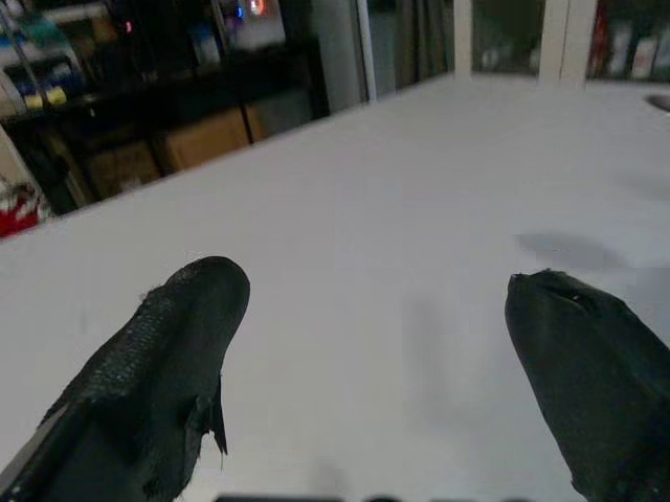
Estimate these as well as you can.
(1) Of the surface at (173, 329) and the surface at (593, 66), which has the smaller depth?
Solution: the surface at (173, 329)
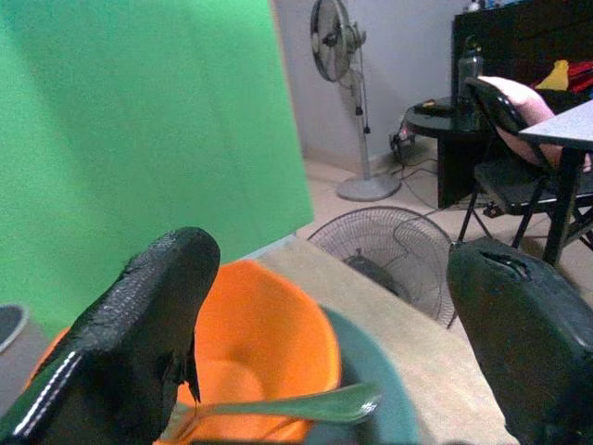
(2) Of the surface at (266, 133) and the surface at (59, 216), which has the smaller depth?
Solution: the surface at (59, 216)
